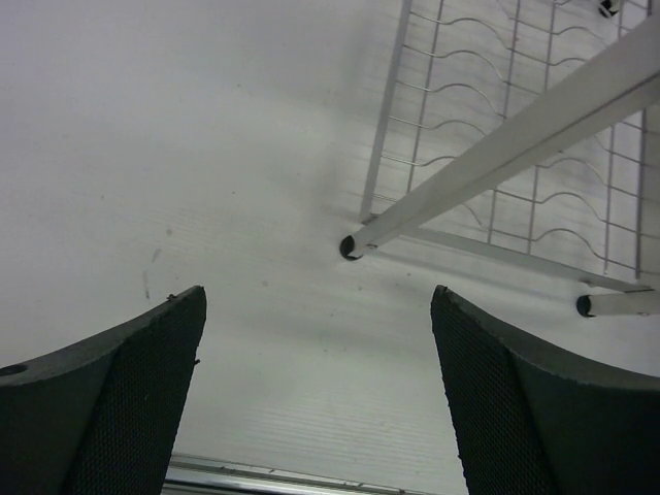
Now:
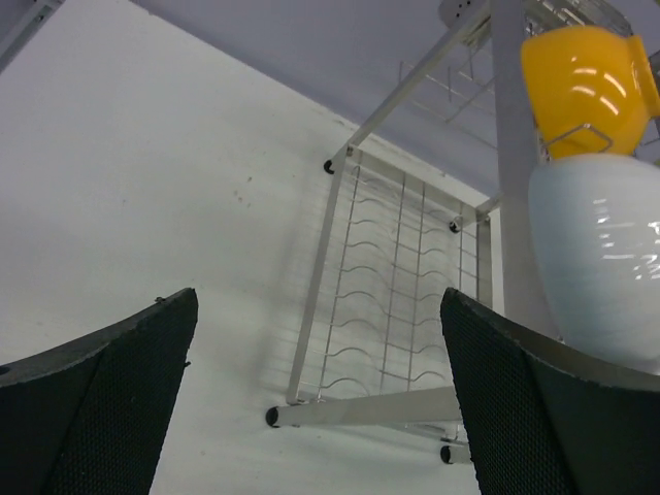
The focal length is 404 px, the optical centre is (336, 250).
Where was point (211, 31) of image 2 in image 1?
out of view
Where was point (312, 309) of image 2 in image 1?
[391, 105]
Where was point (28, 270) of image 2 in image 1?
[48, 78]
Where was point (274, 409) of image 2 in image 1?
[350, 239]
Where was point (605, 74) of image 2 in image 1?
out of view
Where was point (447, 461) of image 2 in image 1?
[585, 313]
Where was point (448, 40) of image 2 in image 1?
out of view
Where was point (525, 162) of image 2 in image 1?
out of view
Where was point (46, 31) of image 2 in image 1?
out of view
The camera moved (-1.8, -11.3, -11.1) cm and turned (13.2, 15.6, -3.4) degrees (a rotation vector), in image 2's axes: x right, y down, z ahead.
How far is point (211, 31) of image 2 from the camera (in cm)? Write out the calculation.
Same point in image 1: out of view, so can't triangulate
Depth by eye ≈ 61.1 cm
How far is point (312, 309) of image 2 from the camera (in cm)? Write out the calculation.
Same point in image 1: (391, 105)
Lens distortion: small
With the camera's turn undone = (391, 105) rotated by (-13.2, -15.6, 3.4) degrees = (285, 204)
Parallax in y = 204 - 309 = -105 px
Pixels from centre = 204 - 250 = -46 px
Depth = (focal length × move down - pixels from centre × move ahead) / parallax = (404 × (-11.3) - (-46) × (-11.1)) / (-105) = (-4565.2 - 510.6) / (-105) = -5075.8 / (-105) = 48.3 cm
